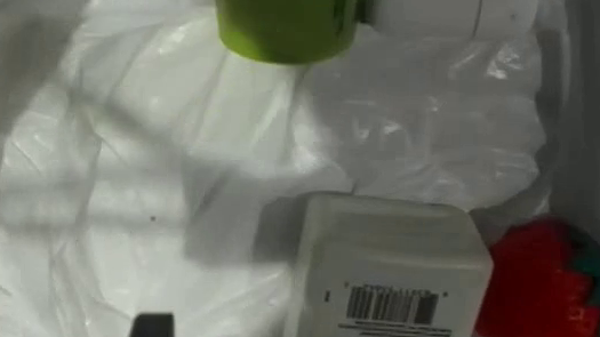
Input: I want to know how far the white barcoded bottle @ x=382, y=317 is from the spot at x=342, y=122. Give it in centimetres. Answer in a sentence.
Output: Between the white barcoded bottle @ x=382, y=317 and the spot at x=342, y=122, the distance is 6.1 centimeters.
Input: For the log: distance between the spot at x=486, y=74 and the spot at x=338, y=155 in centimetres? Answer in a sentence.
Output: Between the spot at x=486, y=74 and the spot at x=338, y=155, the distance is 5.0 centimeters.
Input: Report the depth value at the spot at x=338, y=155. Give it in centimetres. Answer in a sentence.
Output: By my estimate, the spot at x=338, y=155 is 26.6 centimeters from the camera.
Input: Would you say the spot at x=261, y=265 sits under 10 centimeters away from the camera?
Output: No
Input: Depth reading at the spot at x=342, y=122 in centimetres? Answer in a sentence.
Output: Seen from the camera, the spot at x=342, y=122 lies at a depth of 26.1 centimeters.
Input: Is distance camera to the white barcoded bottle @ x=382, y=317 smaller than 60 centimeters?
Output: Yes
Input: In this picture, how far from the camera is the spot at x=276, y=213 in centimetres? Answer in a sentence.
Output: The range from the camera to the spot at x=276, y=213 is 27.2 centimeters.
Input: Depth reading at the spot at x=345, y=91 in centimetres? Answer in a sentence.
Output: Looking through the camera, the spot at x=345, y=91 is about 25.8 centimeters away.
